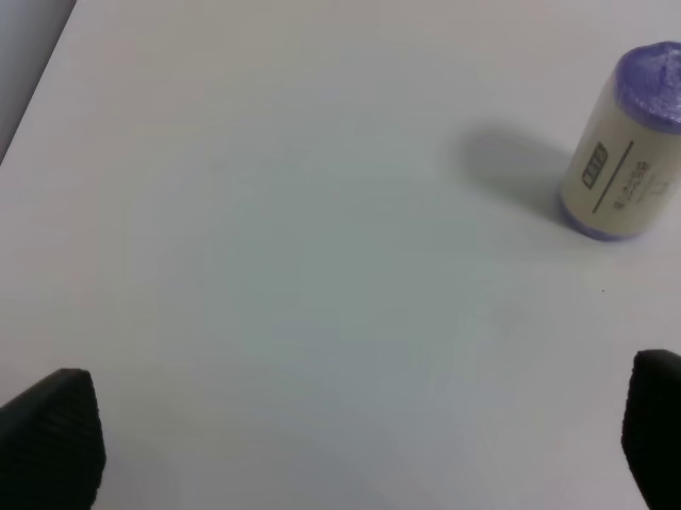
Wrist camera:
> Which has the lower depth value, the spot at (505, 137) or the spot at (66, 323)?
the spot at (66, 323)
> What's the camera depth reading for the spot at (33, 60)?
about 21.5 in
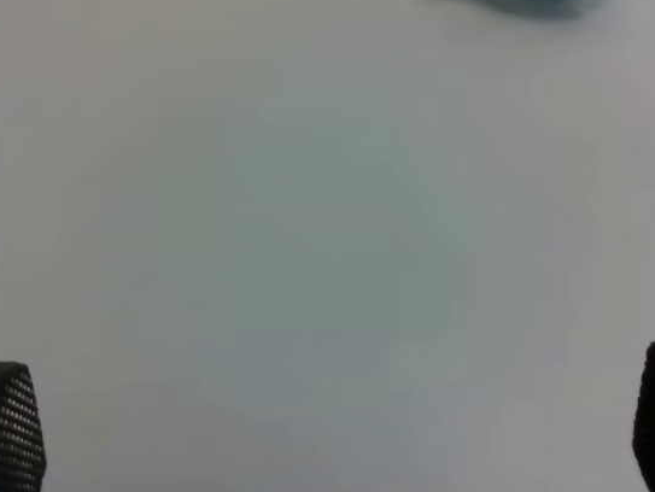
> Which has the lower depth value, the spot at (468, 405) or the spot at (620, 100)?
the spot at (468, 405)
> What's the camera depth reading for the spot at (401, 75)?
about 19.9 in
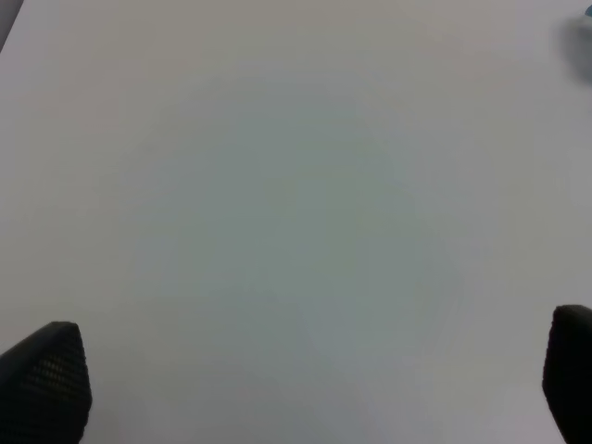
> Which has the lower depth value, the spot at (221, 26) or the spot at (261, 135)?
the spot at (261, 135)
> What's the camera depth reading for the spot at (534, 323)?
about 15.2 in
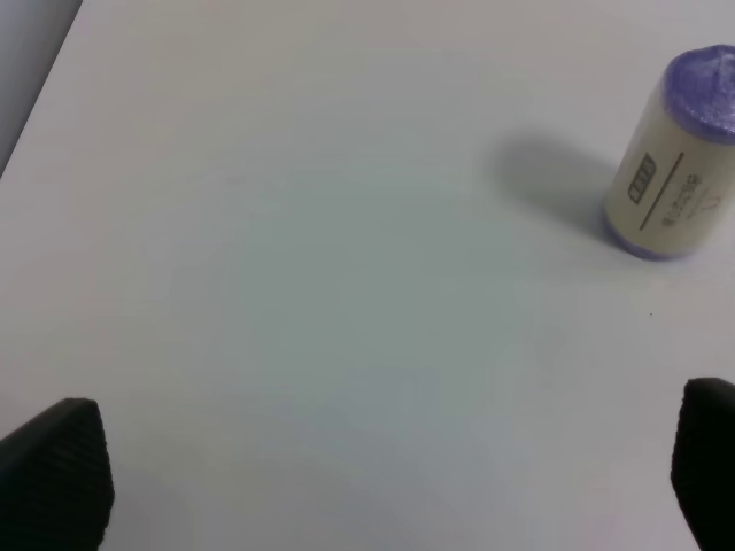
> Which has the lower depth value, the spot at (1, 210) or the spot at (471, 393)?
the spot at (471, 393)
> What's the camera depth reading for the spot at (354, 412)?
about 14.9 in
